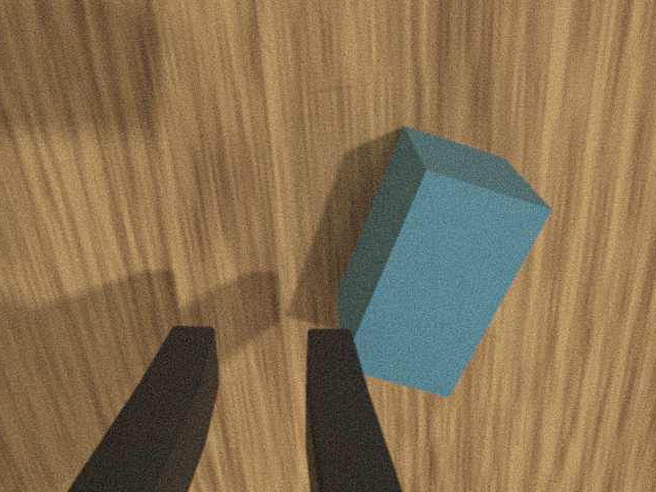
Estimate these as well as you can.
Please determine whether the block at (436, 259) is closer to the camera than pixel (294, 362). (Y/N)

Y.

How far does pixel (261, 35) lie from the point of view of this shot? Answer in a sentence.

Pixel (261, 35) lies at roughly 11.9 cm from the camera.

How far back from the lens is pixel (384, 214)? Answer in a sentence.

Pixel (384, 214) lies at roughly 12.2 cm from the camera.

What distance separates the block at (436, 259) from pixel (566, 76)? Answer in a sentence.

Pixel (566, 76) lies at a distance from the block at (436, 259) of about 5.0 cm.

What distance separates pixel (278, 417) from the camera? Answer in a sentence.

Pixel (278, 417) lies at roughly 16.4 cm from the camera.

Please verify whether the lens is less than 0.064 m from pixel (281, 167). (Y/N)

N.

